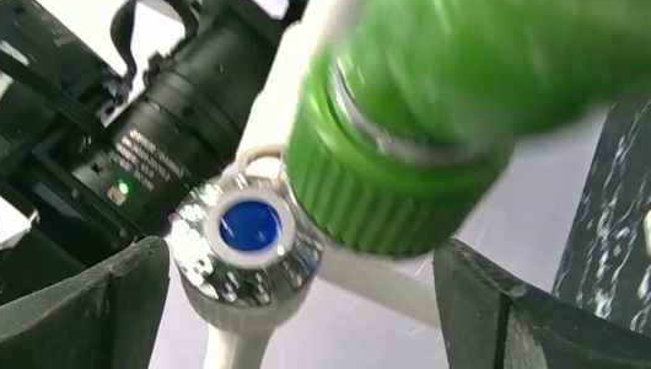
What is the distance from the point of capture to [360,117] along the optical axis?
7.9cm

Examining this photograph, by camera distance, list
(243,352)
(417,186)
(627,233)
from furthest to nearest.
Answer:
1. (627,233)
2. (243,352)
3. (417,186)

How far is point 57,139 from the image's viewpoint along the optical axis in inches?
9.10

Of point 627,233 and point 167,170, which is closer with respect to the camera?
point 167,170

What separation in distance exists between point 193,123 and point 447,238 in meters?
0.17

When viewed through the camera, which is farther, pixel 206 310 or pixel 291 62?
pixel 291 62

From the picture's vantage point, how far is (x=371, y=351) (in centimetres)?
67.0

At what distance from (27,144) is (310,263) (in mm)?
161

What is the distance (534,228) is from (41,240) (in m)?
0.66

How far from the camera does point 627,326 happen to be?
0.51 metres

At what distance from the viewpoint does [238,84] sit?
0.817ft

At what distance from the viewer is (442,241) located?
0.09 m

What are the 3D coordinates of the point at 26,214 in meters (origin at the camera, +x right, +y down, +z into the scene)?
(-0.134, 0.014, 0.238)

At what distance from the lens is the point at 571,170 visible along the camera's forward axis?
2.494ft

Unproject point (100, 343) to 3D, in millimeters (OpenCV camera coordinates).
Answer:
(-44, 31, 103)

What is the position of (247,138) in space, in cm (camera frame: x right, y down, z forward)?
(-3.2, -1.9, 21.6)

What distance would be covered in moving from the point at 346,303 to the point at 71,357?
0.60 m

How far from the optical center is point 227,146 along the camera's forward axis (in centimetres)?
24.8

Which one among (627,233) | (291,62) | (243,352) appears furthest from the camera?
(627,233)

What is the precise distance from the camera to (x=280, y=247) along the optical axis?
0.436ft

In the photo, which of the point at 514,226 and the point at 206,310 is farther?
the point at 514,226

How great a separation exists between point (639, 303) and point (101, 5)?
0.70 metres

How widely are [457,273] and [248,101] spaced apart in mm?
156
